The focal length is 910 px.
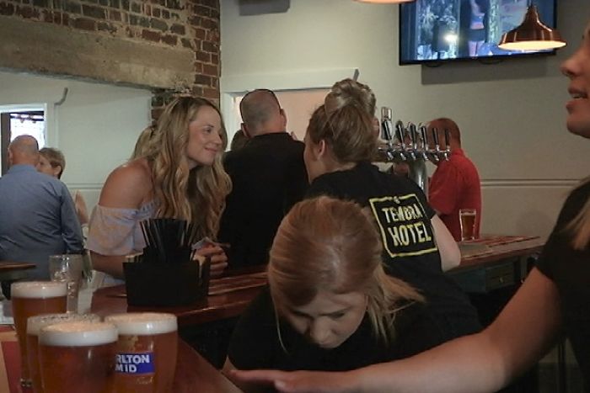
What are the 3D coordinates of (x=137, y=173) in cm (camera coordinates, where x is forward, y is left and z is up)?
(304, 52, 8)

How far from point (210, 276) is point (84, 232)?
5.05 meters

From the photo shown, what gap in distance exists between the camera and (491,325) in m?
1.50

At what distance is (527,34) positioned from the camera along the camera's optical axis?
5238mm

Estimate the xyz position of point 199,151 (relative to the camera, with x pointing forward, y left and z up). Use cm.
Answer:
(323, 34, 16)

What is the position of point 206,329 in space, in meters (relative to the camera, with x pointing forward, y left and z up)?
(2.53, 0.25, -0.37)

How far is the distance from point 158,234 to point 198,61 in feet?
16.2

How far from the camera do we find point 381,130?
4.43 metres

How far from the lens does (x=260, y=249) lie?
3883mm

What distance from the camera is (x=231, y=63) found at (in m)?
7.33

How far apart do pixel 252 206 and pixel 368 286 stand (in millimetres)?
2189

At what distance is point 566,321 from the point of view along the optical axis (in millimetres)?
1345

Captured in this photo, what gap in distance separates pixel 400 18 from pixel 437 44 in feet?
1.12

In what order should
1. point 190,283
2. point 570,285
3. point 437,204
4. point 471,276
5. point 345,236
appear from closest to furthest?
point 570,285
point 345,236
point 190,283
point 471,276
point 437,204

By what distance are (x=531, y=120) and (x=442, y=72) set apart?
2.41ft

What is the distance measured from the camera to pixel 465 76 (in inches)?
253

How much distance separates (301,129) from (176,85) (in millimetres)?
1028

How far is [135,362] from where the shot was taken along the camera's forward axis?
1.20 metres

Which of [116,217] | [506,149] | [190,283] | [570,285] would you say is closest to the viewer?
[570,285]

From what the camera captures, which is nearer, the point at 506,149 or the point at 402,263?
the point at 402,263

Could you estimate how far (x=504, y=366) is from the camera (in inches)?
57.5

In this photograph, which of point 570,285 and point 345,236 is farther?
point 345,236

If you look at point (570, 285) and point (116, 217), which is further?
point (116, 217)
